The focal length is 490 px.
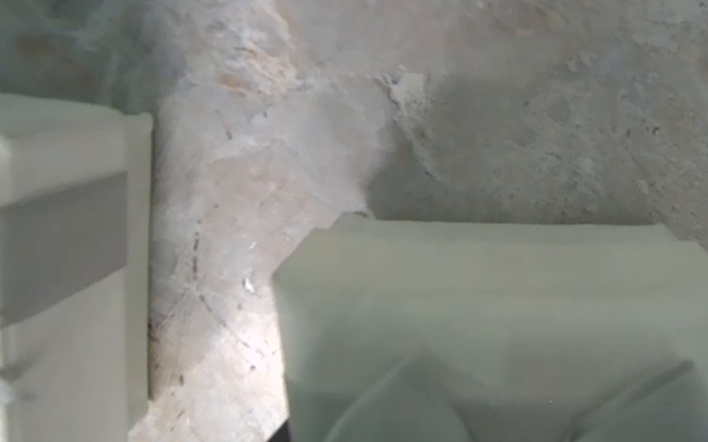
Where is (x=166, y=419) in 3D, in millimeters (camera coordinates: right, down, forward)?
(-46, 48, 155)

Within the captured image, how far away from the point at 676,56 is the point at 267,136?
3.80 inches

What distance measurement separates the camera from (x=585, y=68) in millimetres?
99

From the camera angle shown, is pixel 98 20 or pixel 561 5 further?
pixel 98 20

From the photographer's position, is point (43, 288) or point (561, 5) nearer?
point (561, 5)

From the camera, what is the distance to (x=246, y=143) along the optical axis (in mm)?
126

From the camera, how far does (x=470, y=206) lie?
0.12m

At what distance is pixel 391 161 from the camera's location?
0.12 meters

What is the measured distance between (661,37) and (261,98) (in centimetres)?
9.3

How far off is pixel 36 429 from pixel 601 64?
0.450ft

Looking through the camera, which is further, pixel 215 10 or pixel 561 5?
pixel 215 10

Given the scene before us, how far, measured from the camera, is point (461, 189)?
4.51 inches

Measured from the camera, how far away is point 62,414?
0.13 m

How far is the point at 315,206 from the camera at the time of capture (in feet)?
0.41

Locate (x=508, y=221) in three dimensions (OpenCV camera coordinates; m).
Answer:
(0.037, 0.000, 0.114)

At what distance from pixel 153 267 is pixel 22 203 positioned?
3.8cm

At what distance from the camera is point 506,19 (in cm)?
10.1

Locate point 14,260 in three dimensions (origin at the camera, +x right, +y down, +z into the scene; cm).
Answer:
(-5.9, 0.5, 11.1)

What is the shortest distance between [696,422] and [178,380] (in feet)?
0.41

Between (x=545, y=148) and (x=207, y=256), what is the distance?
0.09 metres

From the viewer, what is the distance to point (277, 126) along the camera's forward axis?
123 mm
